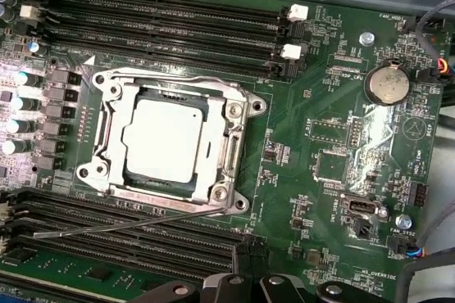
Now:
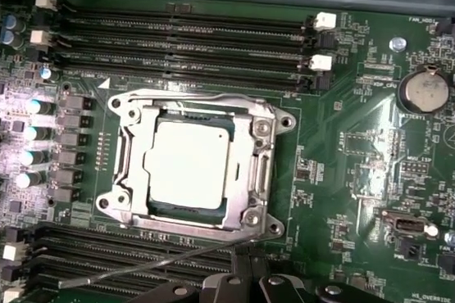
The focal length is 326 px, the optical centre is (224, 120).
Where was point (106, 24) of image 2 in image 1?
[94, 3]
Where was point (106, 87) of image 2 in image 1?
[91, 63]
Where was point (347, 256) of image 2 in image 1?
[305, 233]
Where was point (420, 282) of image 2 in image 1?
[369, 260]
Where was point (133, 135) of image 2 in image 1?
[113, 110]
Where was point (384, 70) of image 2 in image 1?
[352, 62]
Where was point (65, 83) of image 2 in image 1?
[53, 58]
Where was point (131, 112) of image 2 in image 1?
[113, 89]
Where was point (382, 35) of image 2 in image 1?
[353, 29]
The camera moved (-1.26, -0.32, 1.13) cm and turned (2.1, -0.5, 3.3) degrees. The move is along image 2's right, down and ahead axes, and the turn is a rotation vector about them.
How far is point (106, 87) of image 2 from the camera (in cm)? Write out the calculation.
Match in image 1: (91, 63)
Lens distortion: small
With the camera's turn undone = (91, 63) rotated by (-2.1, 0.5, -3.3) degrees = (92, 83)
Parallax in x = 92 − 106 = -14 px
Pixels from centre = 92 − 224 = -132 px
Depth = (focal length × move right − pixels from centre × move ahead) / parallax = (326 × (-1.26) − (-132) × 1.13) / (-14) = (-410.76 − (-149.16)) / (-14) = -261.6 / (-14) = 18.7 cm
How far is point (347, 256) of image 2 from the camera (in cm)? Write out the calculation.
Match in image 1: (305, 233)
Lens distortion: small
With the camera's turn undone = (305, 233) rotated by (-2.1, 0.5, -3.3) degrees = (316, 242)
Parallax in x = 316 − 347 = -31 px
Pixels from centre = 316 − 224 = 92 px
Depth = (focal length × move right − pixels from centre × move ahead) / parallax = (326 × (-1.26) − 92 × 1.13) / (-31) = (-410.76 − 103.96) / (-31) = -514.72 / (-31) = 16.6 cm
